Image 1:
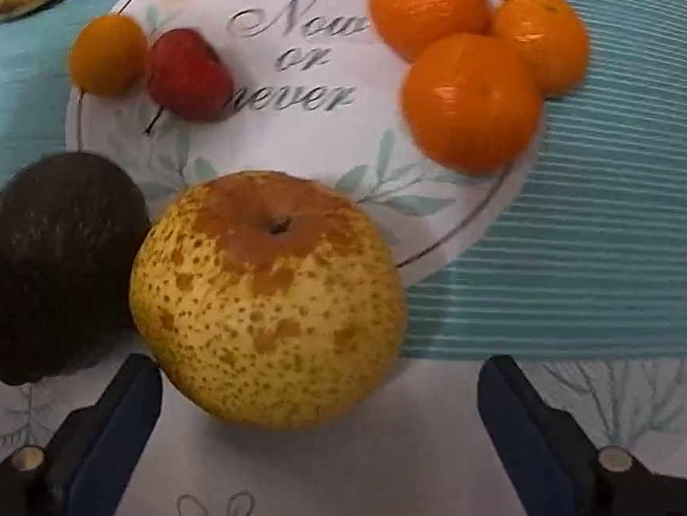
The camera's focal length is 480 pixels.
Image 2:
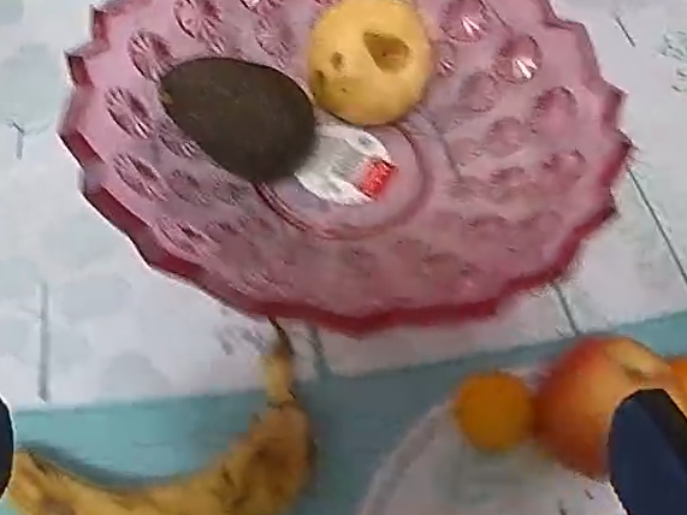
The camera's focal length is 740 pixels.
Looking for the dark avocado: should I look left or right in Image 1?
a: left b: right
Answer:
a
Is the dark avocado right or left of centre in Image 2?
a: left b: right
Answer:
a
